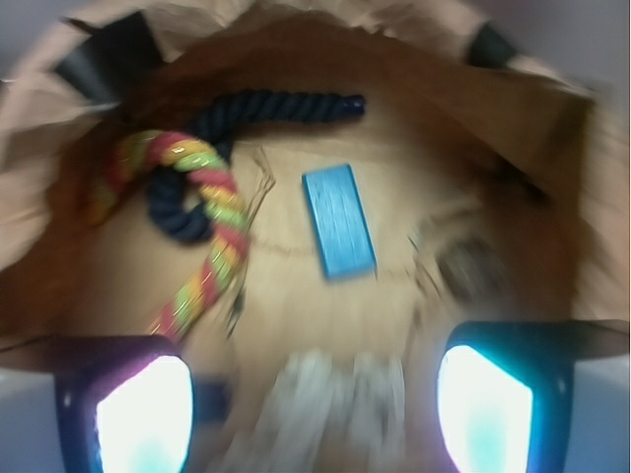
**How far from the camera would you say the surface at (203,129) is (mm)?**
approximately 173 millimeters

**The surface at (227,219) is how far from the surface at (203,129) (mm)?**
approximately 52 millimeters

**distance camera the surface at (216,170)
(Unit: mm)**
approximately 162 millimeters

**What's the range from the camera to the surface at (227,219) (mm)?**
approximately 163 millimeters

